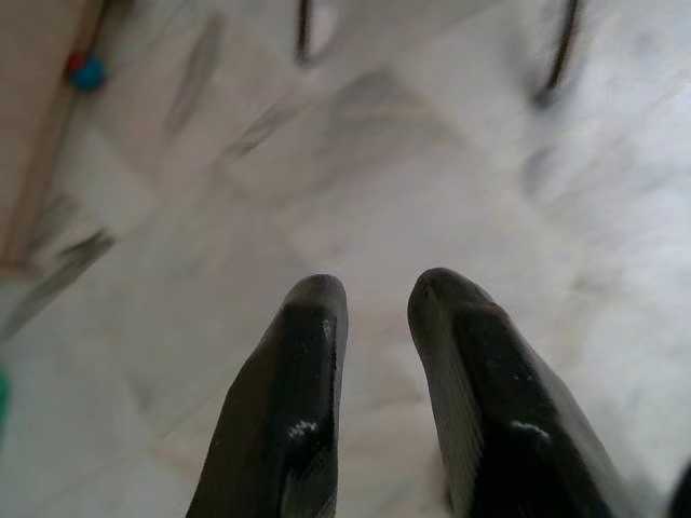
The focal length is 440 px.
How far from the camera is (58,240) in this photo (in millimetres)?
855

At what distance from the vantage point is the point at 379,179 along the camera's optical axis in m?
0.804

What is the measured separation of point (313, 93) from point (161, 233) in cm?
39.3

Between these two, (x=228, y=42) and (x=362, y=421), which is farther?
(x=228, y=42)

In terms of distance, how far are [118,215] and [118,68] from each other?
0.306m

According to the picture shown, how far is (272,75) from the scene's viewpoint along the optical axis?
83.4cm

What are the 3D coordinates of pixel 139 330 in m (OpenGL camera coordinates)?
(-0.388, -0.134, -0.814)

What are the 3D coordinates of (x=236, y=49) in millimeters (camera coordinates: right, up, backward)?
(-215, 411, -848)

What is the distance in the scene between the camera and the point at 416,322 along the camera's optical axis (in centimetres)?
10.1

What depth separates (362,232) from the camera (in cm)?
79.6

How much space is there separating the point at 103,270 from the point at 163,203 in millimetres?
174

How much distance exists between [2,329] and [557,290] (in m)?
1.018

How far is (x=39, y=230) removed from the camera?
859mm

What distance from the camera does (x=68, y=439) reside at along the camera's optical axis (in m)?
0.813

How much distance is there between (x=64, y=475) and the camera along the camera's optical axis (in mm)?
809

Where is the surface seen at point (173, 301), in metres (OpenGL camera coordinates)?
(-0.324, -0.080, -0.812)

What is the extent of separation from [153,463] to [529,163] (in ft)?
2.785

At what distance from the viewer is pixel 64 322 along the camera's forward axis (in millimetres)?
833

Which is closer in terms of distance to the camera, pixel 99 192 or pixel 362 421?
pixel 362 421

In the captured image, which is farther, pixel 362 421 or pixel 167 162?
pixel 167 162

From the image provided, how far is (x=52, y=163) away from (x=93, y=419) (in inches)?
19.52
